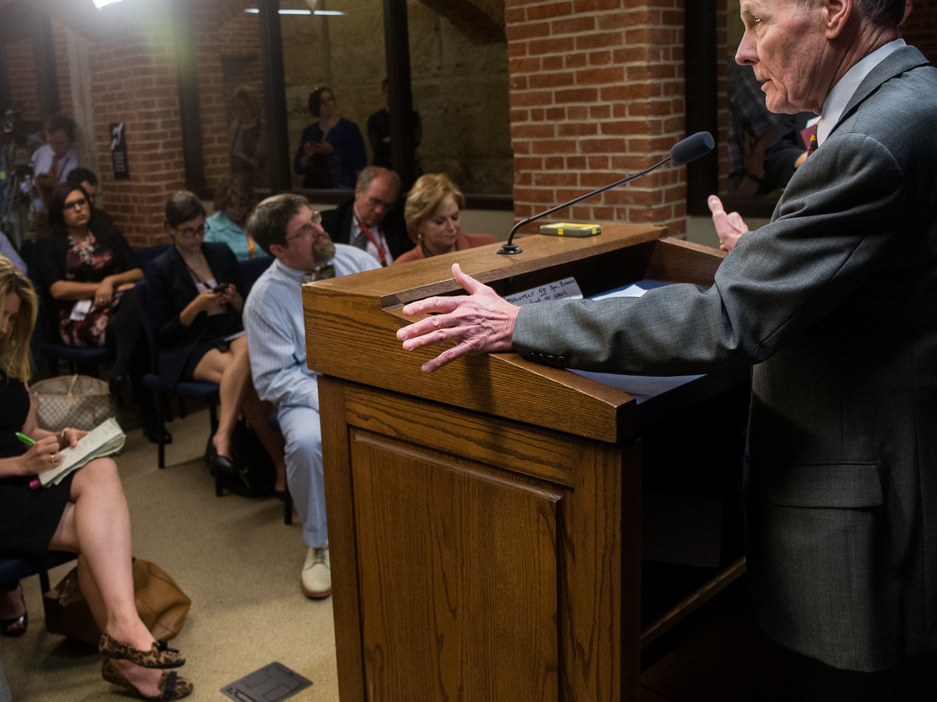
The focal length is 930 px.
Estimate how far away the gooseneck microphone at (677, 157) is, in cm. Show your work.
Edge pixels: (498, 249), (713, 137)
Real span parallel to the image plane ≈ 42.0 cm
Span in the image = √((713 - 498)² + (249 - 137)²) = 242 px
Depth = focal length × real span / span in the image = 930 × 42.0 / 242 = 161.4 cm
